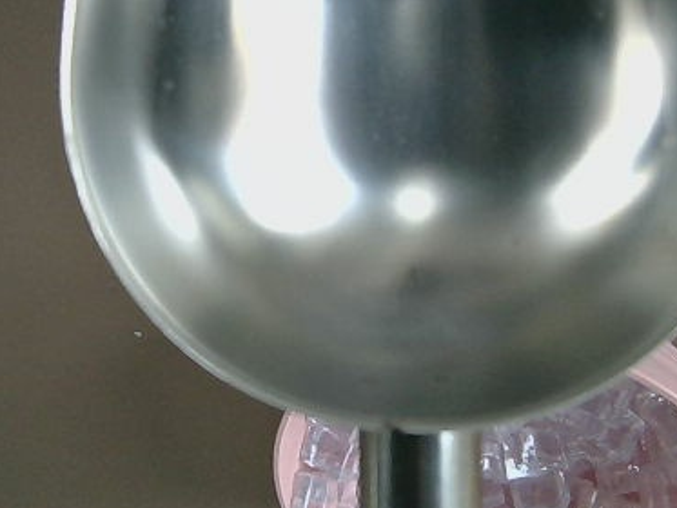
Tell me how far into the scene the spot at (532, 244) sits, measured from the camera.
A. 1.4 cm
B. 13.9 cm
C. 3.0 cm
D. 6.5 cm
B. 13.9 cm
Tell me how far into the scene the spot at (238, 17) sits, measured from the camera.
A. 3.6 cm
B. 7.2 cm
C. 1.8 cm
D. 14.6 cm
D. 14.6 cm
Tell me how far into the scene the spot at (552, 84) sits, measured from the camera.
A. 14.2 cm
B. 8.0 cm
A. 14.2 cm
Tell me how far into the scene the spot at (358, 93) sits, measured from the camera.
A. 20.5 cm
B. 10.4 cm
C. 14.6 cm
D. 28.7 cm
C. 14.6 cm
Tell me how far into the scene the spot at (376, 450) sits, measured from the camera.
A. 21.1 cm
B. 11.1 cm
B. 11.1 cm
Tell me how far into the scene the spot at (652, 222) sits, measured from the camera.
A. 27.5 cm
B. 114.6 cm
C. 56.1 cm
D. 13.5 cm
D. 13.5 cm
